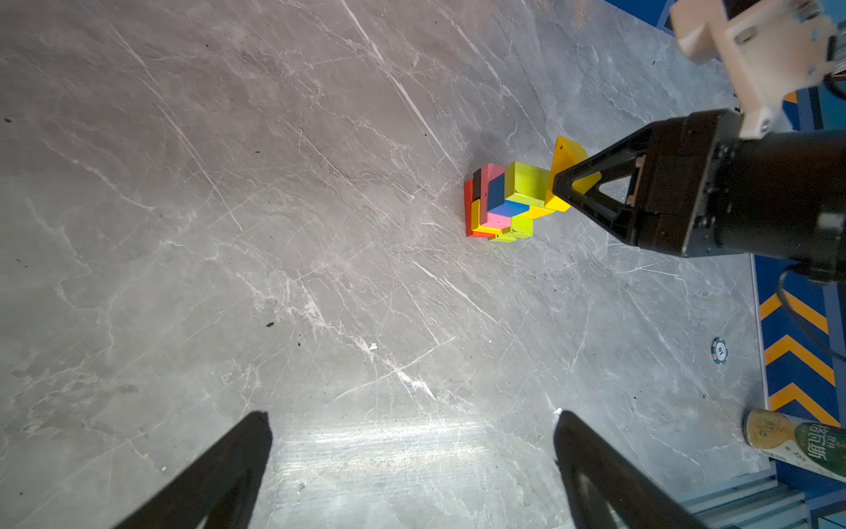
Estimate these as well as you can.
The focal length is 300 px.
what sideways move puts the gripper in line with the yellow triangular prism @ column 565, row 158? Reply in plain English.
Roughly 13.1 cm to the right for the yellow triangular prism @ column 565, row 158.
What is the forward (approach-axis) distance from the jaw tips to the yellow triangular prism @ column 565, row 158? Reply in plain English.
Approximately 19.3 cm.
In the tool frame, what's the up/down move from the current aim to the yellow triangular prism @ column 565, row 158? Reply in plain English.
Moving 4.8 cm up aligns it.
